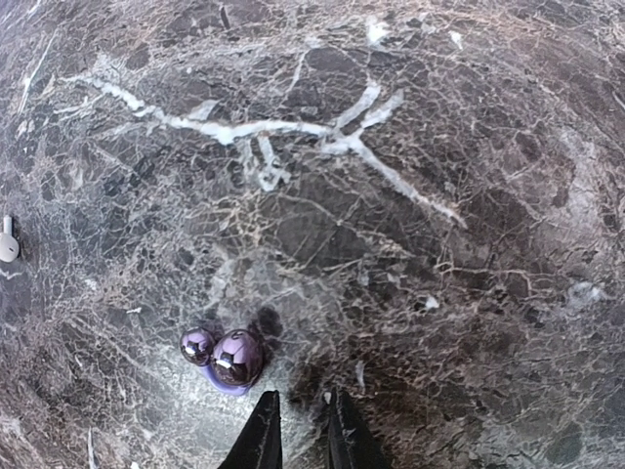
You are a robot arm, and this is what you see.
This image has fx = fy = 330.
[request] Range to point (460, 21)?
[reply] Estimated at 102mm.
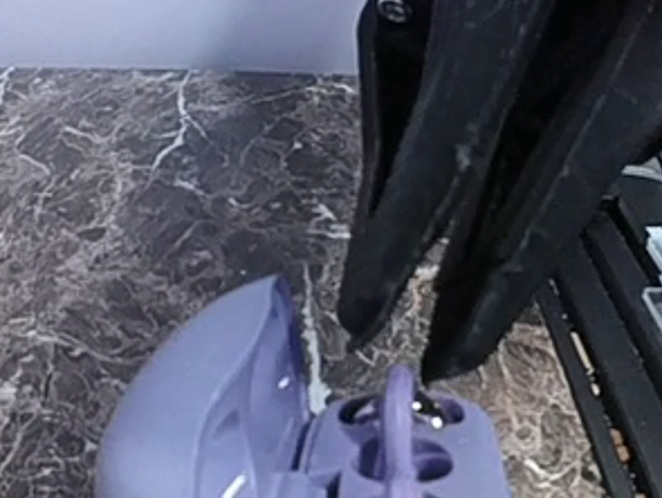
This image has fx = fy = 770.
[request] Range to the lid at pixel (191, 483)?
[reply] Estimated at 67mm.
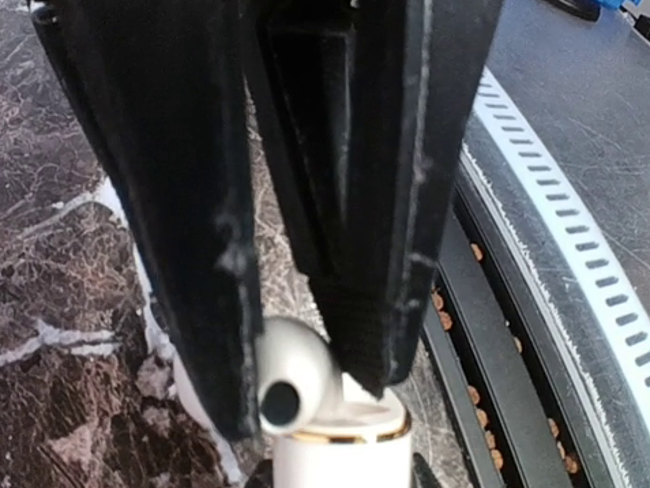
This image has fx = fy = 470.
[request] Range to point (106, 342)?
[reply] Estimated at 146mm.
